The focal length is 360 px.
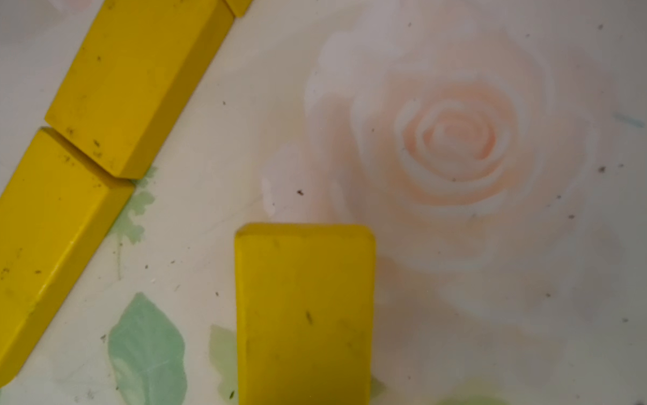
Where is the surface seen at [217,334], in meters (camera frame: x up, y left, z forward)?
(-0.046, 0.039, 0.127)

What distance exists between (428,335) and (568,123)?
0.077 meters

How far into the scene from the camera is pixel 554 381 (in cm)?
12.2

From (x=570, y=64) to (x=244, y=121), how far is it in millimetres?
104

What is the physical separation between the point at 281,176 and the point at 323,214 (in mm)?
19

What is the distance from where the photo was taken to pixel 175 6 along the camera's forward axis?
112mm

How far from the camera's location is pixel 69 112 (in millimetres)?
115

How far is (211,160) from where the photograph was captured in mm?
125

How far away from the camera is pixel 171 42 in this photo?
113 mm

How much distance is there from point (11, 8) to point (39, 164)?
0.187 ft

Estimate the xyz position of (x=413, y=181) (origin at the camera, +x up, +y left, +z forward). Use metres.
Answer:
(0.006, -0.029, 0.122)

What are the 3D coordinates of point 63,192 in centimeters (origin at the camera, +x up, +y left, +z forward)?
(0.3, 8.6, 11.4)

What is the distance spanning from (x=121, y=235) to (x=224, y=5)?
82 millimetres

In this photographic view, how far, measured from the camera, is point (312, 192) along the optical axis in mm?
124

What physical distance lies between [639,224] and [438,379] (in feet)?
0.255

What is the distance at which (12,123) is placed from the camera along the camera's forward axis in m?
0.128

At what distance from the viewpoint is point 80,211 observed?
11.3cm

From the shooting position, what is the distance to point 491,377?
0.123 m
